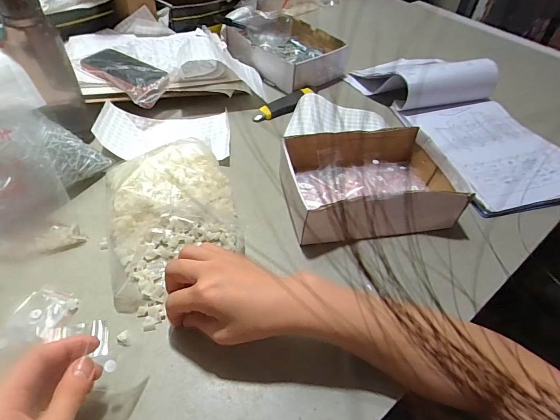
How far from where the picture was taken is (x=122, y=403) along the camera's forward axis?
32.1 centimetres

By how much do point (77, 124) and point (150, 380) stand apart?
0.423 m

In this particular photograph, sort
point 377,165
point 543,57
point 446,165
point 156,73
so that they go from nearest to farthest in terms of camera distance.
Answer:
point 446,165
point 377,165
point 156,73
point 543,57

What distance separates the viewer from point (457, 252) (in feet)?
1.584

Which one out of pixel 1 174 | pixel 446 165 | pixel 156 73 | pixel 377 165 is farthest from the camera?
pixel 156 73

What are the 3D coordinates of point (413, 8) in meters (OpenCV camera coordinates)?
(0.402, -0.610, 1.073)

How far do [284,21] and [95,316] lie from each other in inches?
27.25

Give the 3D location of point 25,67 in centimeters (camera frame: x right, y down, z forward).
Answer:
(-34.2, -19.2, 46.1)

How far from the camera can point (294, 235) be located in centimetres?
47.1

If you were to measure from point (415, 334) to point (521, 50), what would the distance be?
36.01 inches

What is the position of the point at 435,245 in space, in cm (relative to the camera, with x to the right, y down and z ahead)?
(21.1, 4.9, 48.5)

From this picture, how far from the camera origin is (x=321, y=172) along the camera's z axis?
0.539 meters

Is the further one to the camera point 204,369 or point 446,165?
point 446,165

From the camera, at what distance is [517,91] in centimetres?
98.5

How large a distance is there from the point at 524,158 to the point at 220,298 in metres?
0.585

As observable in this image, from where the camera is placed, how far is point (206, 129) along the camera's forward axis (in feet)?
2.034

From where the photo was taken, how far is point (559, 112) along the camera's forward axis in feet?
2.753

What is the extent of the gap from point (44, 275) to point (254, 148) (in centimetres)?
36.6

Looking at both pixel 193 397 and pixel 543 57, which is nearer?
pixel 193 397

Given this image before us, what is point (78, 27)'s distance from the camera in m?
0.719

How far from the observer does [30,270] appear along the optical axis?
41.2 centimetres

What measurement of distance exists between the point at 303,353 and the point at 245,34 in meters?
0.687

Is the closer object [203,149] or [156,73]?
[203,149]
